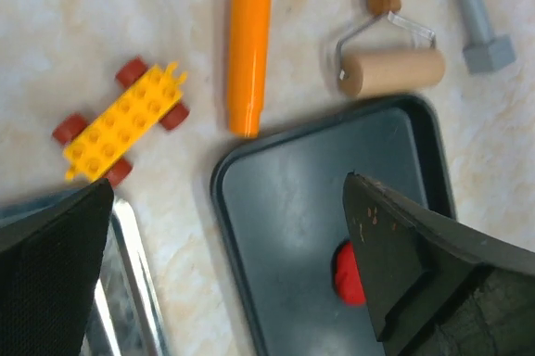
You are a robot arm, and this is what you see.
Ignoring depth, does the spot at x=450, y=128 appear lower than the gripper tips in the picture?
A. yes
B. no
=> B
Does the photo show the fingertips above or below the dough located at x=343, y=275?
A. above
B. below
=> A
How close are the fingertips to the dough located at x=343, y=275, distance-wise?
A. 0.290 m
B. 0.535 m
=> A
